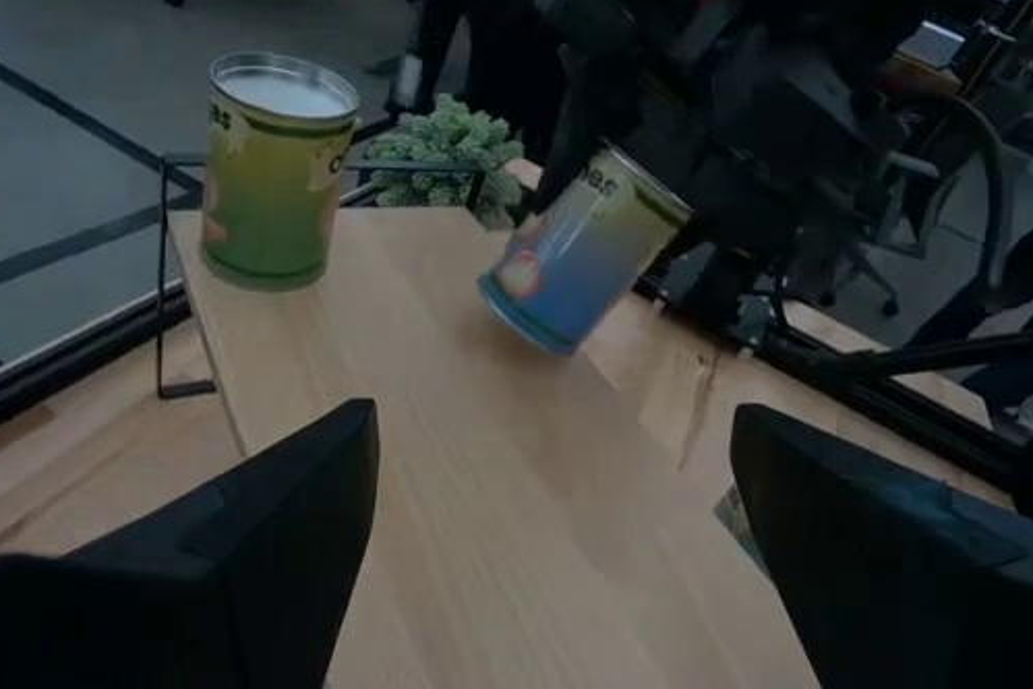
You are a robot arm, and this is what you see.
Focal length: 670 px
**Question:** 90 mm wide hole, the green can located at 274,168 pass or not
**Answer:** yep

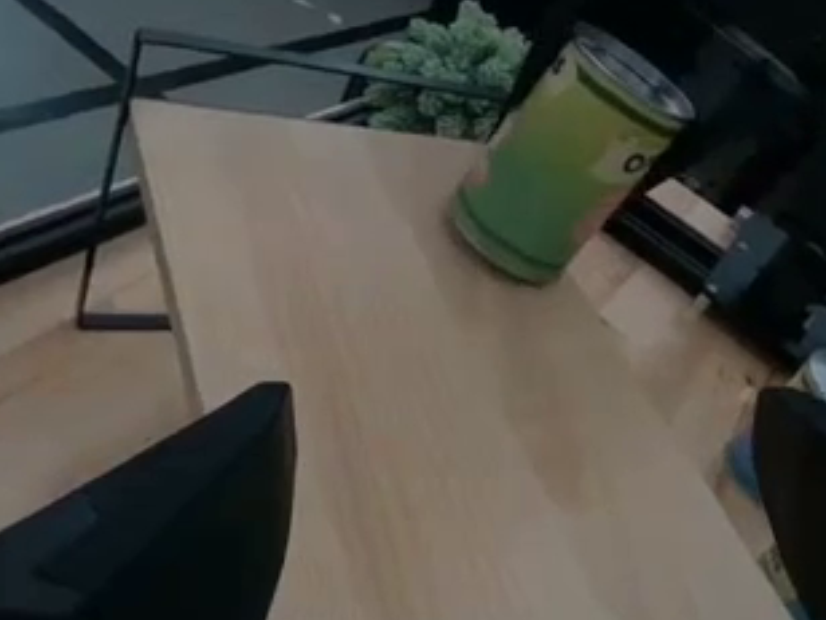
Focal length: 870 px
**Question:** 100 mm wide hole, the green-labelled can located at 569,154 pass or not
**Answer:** yep

